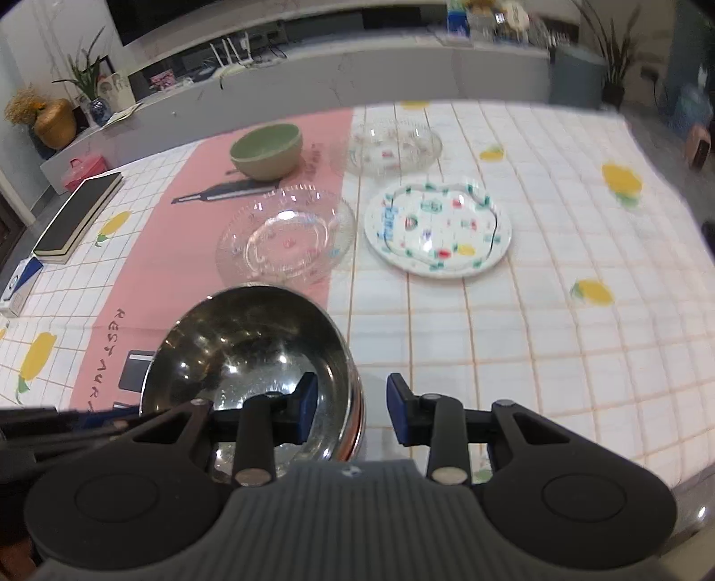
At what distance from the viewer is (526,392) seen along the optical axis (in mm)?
221

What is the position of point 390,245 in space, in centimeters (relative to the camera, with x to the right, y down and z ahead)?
(3.4, -5.4, 30.9)

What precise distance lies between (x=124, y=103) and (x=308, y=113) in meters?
1.149

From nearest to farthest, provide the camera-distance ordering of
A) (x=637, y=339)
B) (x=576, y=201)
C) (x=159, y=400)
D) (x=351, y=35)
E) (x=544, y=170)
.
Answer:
(x=159, y=400)
(x=637, y=339)
(x=576, y=201)
(x=544, y=170)
(x=351, y=35)

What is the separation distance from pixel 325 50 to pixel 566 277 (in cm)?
146.2

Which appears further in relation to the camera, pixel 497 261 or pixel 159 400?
pixel 497 261

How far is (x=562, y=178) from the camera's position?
349mm

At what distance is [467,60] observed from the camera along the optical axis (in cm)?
109.3

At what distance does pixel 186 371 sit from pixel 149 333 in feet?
0.617

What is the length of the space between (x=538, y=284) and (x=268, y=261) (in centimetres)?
26.0

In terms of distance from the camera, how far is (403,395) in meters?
0.109

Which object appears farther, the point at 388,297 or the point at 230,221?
the point at 230,221

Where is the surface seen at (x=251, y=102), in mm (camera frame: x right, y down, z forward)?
(-470, -929, 1301)

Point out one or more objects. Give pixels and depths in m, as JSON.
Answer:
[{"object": "grey ledge", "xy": [313, 76], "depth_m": 1.210}, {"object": "pink-and-white checked cloth", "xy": [514, 335], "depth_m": 0.248}]

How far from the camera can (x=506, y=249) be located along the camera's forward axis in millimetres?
285

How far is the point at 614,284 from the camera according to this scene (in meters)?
0.257

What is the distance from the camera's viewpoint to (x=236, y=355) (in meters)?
0.166

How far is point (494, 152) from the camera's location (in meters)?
0.392
